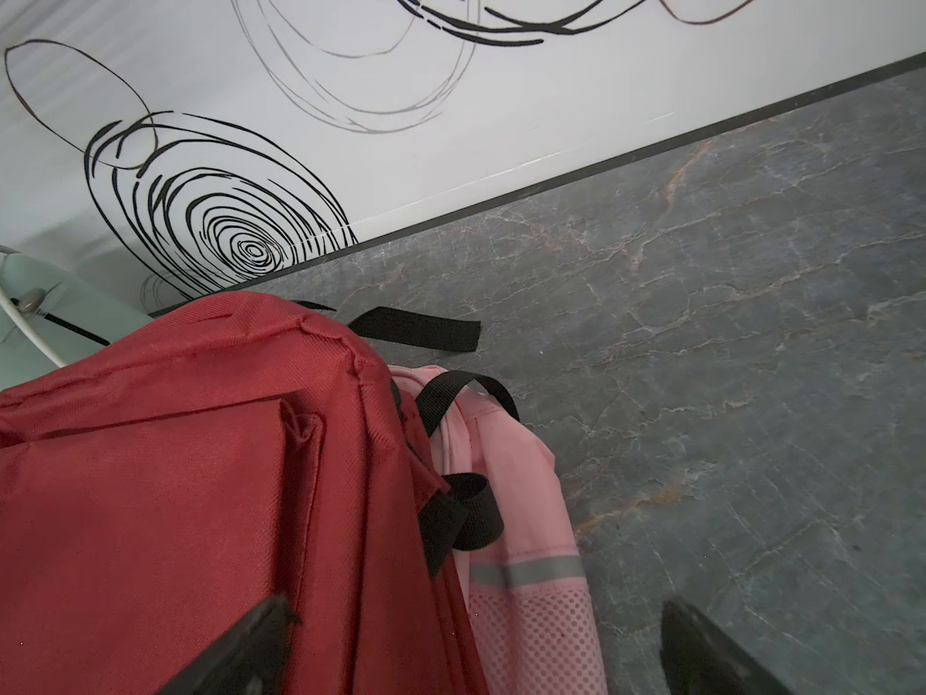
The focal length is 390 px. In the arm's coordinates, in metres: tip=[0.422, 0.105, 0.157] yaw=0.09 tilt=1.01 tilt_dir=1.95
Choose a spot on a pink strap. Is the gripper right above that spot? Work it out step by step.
Pink strap: at (520, 542)
Going straight down, the gripper lands at: (575, 570)
Error right in the picture ≈ -0.026 m
Error up in the picture ≈ 0.011 m
Picture right, in the arm's axes = (cos(yaw), sin(yaw)) = (cos(0.09), sin(0.09)) = (0.996, 0.090)
Picture up, in the arm's axes = (-sin(yaw), cos(yaw)) = (-0.090, 0.996)
Move = error right × picture right + error up × picture up = -0.026 × (0.996, 0.090) + 0.011 × (-0.090, 0.996) = (-0.027, 0.009) m
Target = tip + move = (0.422, 0.105) + (-0.027, 0.009) = (0.395, 0.114) m
Length of the move = √((-0.027)² + 0.009²) = 0.028 m
Lined up (within 0.02 m)? 0.028 ≥ 0.02, so no
